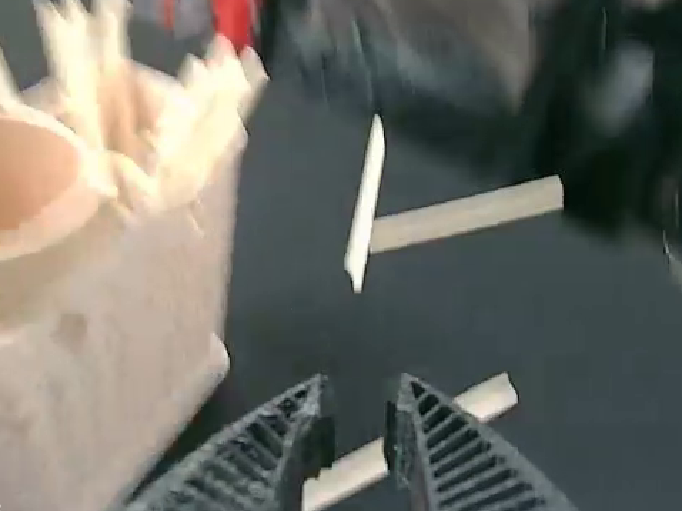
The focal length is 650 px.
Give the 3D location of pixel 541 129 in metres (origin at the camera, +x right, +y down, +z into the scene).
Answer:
(0.258, -0.163, 0.830)

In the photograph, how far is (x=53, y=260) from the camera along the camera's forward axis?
0.182 metres

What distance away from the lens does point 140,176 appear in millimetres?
205

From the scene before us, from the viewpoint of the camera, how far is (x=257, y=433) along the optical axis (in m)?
0.112

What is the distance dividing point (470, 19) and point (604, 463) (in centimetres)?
58.0

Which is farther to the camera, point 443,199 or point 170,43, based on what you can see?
point 170,43

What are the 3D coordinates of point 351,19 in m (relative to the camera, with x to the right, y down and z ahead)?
(0.015, -0.309, 0.864)

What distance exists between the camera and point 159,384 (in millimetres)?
297

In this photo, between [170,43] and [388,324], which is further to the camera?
[170,43]

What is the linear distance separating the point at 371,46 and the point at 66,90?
2.166 ft

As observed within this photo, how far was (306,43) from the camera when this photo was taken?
920 millimetres

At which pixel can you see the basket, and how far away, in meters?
(86, 358), 0.222 meters

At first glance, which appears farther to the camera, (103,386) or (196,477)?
(103,386)

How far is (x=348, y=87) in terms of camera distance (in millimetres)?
911

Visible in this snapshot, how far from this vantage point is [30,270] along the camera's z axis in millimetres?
177

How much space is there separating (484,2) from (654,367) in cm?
50.1

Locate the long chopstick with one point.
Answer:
(462,404)

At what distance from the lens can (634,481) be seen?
1.147 ft

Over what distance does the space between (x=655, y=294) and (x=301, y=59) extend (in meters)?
0.632
